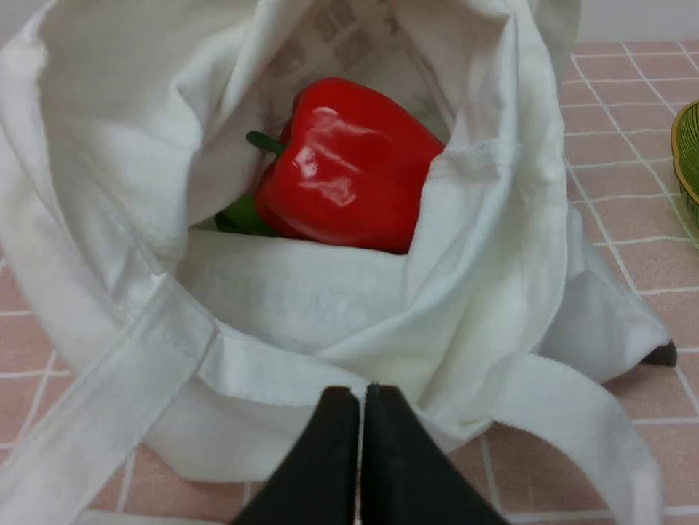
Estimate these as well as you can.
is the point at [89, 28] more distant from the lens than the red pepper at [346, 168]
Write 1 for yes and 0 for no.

0

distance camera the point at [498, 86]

23.1 centimetres

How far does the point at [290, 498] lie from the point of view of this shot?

7.8 centimetres

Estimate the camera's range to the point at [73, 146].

20.1 centimetres

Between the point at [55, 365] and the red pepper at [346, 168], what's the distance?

15.9 centimetres

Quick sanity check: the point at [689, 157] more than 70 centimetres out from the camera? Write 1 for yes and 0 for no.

0

